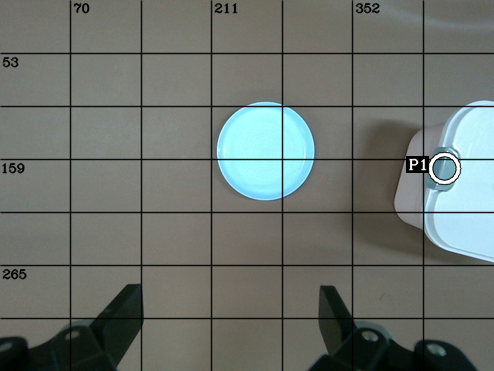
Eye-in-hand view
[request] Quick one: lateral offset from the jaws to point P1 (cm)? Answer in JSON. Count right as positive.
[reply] {"right_cm": 30.5}
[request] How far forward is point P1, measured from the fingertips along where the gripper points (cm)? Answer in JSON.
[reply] {"estimate_cm": 29.2}
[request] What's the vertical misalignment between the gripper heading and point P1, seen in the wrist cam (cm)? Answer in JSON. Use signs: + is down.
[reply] {"down_cm": -6.8}
